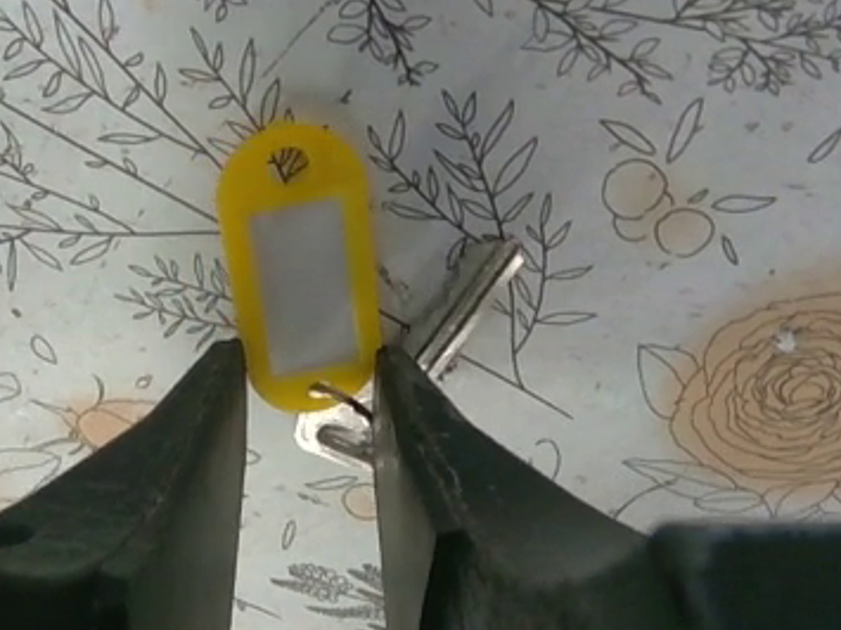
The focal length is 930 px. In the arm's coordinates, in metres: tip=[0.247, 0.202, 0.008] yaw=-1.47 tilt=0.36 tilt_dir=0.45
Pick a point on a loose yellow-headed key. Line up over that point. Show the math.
Loose yellow-headed key: at (297, 264)
Going straight down, the gripper lands at: (309, 365)
Gap right in the picture: about -0.001 m
Gap up in the picture: about 0.019 m
Picture right, in the arm's axes = (cos(yaw), sin(yaw)) = (cos(-1.47), sin(-1.47)) = (0.101, -0.995)
Picture up, in the arm's axes = (-sin(yaw), cos(yaw)) = (0.995, 0.101)
Move = gap right * picture right + gap up * picture up = -0.001 * (0.101, -0.995) + 0.019 * (0.995, 0.101) = (0.019, 0.003) m
Target = tip + move = (0.247, 0.202) + (0.019, 0.003) = (0.266, 0.205) m
Length of the move = sqrt(0.019^2 + 0.003^2) = 0.019 m
Lined up before the move (within 0.02 m)? 0.019 < 0.02, so yes
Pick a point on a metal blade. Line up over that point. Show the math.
Metal blade: at (465, 306)
Going straight down, the gripper lands at: (309, 365)
Gap right in the picture: about 0.024 m
Gap up in the picture: about 0.011 m
Picture right, in the arm's axes = (cos(yaw), sin(yaw)) = (cos(-1.47), sin(-1.47)) = (0.101, -0.995)
Picture up, in the arm's axes = (-sin(yaw), cos(yaw)) = (0.995, 0.101)
Move = gap right * picture right + gap up * picture up = 0.024 * (0.101, -0.995) + 0.011 * (0.995, 0.101) = (0.013, -0.023) m
Target = tip + move = (0.247, 0.202) + (0.013, -0.023) = (0.260, 0.179) m
Length of the move = sqrt(0.013^2 + (-0.023)^2) = 0.026 m
Lined up before the move (within 0.02 m)? 0.026 >= 0.02, so no
